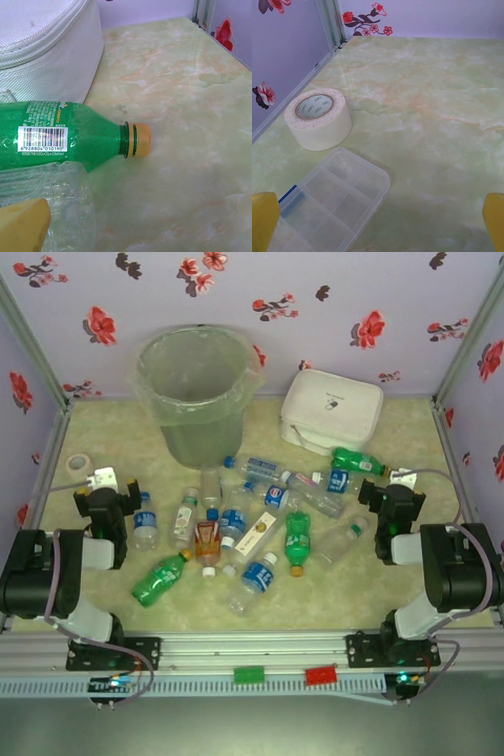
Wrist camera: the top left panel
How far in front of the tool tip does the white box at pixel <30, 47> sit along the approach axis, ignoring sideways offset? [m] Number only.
0.09
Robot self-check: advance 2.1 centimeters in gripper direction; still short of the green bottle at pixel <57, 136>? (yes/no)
Yes.
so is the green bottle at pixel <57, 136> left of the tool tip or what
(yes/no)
Yes.
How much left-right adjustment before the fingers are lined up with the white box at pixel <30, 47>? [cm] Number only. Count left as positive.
9
